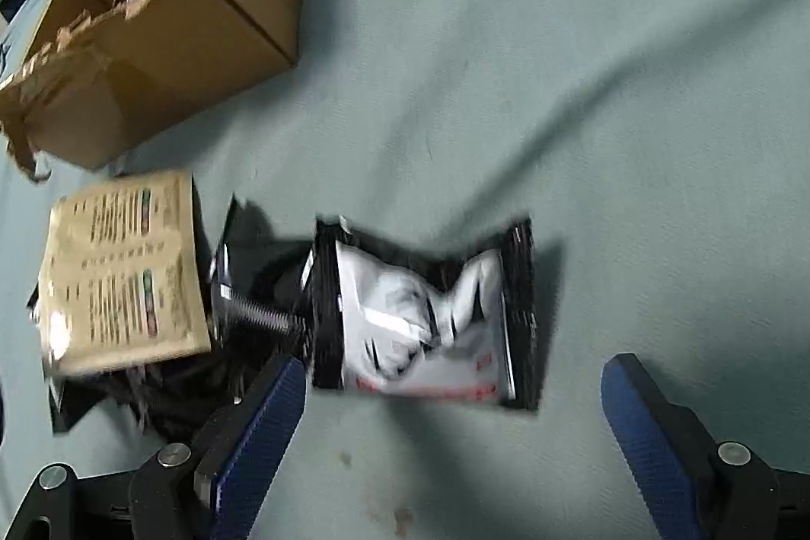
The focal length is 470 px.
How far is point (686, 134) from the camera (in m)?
0.13
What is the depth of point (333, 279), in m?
0.12
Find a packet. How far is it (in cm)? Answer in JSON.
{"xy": [405, 323], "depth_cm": 11.4}
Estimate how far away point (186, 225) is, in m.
0.17
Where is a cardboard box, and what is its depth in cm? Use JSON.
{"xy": [104, 78], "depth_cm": 15.3}
